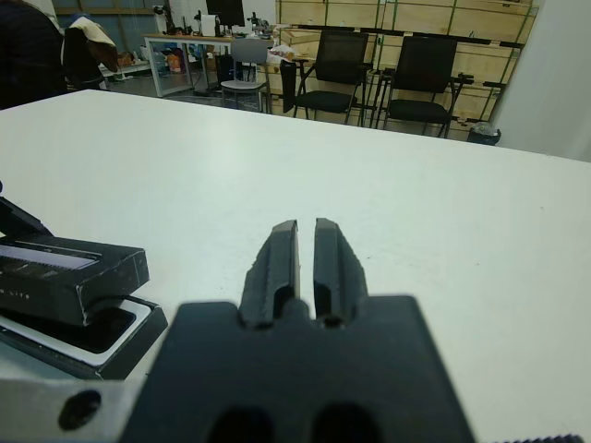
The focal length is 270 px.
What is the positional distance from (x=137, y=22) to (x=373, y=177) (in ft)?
16.25

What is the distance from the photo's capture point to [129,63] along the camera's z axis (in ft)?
12.46

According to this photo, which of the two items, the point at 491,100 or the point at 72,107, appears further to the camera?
the point at 491,100

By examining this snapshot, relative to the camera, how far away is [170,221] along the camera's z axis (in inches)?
11.34

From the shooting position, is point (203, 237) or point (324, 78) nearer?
point (203, 237)

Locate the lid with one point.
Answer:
(74,276)

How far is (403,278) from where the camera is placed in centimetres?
23.8

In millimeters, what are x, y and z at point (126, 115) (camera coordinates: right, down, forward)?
(-375, -256, 575)

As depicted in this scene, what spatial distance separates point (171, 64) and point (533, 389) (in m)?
4.90

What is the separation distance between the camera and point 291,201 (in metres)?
0.33

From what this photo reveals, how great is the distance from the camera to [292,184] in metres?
0.37

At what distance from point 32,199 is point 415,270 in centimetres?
42.5

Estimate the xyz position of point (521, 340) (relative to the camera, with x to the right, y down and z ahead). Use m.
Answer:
(0.156, 0.074, 0.195)

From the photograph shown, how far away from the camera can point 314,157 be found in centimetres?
44.2

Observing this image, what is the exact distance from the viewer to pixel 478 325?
204mm

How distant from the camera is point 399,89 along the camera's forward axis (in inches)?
93.89

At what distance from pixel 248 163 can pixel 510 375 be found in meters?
0.38

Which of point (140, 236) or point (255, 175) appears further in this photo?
point (255, 175)

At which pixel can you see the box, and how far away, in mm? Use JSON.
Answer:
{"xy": [112, 343], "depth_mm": 155}
